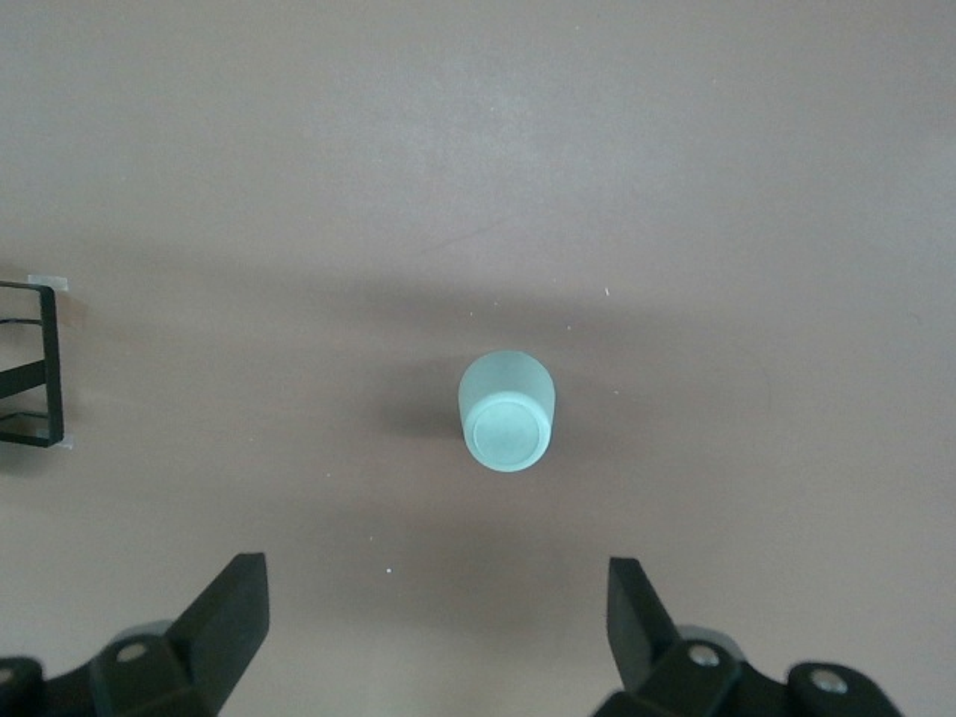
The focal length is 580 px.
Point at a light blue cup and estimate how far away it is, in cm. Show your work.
Location: (505, 392)
Opposite edges: (460, 411), (553, 411)
Apparent size = 553 - 460 = 93 px
True size ≈ 6.3 cm
Distance from the camera = focal length × true size / apparent size = 580 × 6.3 / 93 = 39.3 cm
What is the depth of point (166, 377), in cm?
46.5
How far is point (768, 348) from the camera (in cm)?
44.3
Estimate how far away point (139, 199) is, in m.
0.43
